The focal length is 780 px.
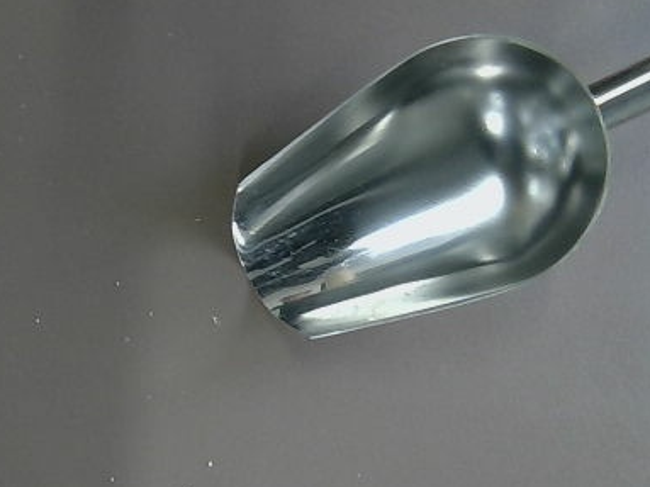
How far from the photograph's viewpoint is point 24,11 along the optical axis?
0.326 meters

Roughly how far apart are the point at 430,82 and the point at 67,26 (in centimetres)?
15.1

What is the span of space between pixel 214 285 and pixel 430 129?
109mm

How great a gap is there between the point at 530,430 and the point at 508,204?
0.103m

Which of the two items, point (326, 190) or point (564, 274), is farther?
point (564, 274)

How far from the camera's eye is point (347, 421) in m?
0.337

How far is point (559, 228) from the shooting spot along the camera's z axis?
0.312m

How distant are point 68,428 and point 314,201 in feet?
0.469

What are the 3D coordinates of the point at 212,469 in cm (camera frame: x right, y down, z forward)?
(-4.8, 9.8, 33.2)

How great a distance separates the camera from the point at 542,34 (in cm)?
34.6

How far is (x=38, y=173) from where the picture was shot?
1.070ft

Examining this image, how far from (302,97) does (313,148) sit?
0.112 feet

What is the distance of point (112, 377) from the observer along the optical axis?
1.077 ft

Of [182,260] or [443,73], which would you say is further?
[182,260]

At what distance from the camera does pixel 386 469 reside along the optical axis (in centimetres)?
33.9

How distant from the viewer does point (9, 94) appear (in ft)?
1.068

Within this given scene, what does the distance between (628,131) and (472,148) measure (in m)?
0.081

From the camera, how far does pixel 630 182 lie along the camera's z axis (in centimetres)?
34.9

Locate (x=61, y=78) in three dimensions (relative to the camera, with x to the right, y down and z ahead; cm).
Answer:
(-11.0, -6.9, 32.7)

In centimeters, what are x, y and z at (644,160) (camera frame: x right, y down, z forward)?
(13.7, -3.5, 34.9)
